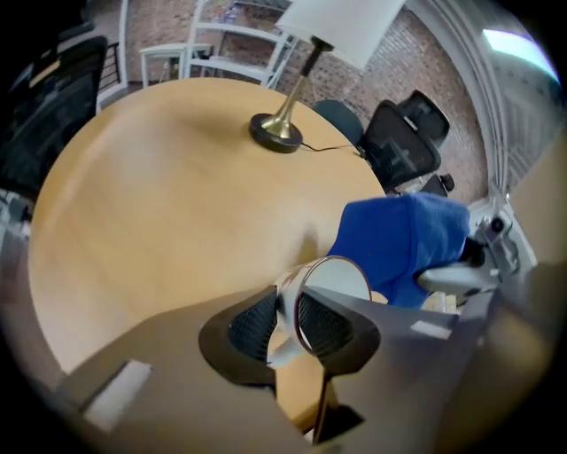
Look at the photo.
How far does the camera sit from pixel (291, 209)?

22.1 centimeters.

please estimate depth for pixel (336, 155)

37.2 centimeters.

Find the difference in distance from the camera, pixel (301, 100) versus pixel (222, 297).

130.7 centimeters.

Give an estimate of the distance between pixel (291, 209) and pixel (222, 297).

16.1 centimeters.

